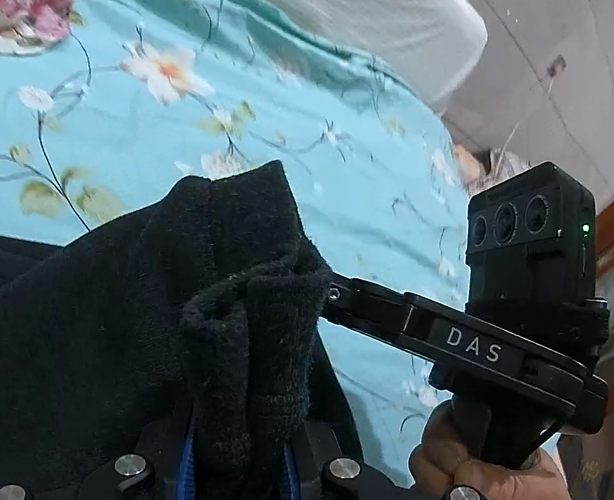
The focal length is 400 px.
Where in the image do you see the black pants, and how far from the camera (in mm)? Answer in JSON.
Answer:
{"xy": [0, 371], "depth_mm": 110}

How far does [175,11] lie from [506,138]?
1.454m

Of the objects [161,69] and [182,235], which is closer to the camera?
[182,235]

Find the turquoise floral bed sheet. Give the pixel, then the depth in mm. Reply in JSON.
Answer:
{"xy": [52, 124], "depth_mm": 259}

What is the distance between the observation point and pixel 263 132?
423mm

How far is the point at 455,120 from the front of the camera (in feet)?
4.421

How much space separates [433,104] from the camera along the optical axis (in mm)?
874

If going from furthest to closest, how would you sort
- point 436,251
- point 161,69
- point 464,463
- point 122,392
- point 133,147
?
point 436,251 → point 161,69 → point 133,147 → point 464,463 → point 122,392

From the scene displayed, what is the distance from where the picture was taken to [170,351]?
0.110m

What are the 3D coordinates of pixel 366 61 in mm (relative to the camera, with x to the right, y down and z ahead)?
(119, -342, 667)

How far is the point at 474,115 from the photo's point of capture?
1347mm

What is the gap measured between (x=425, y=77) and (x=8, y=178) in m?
0.834

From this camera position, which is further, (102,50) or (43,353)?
(102,50)

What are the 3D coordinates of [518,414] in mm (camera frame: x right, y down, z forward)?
(93, 65, 142)

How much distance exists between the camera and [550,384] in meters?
0.111

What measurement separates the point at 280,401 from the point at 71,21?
0.457 meters

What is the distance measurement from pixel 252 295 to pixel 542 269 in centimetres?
13.1

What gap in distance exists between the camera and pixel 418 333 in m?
0.131

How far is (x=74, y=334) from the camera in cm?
11.6
